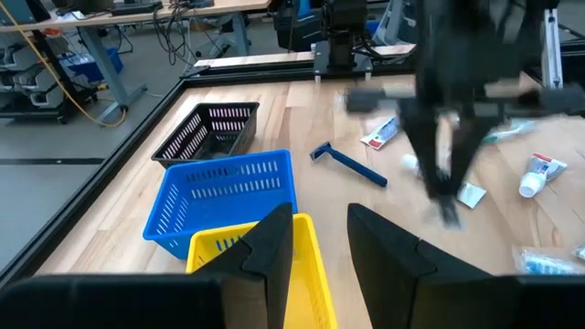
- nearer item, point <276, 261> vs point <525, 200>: Point <276, 261>
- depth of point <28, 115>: 2.391 m
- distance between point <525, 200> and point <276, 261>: 0.381 m
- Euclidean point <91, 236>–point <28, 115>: 2.838 m
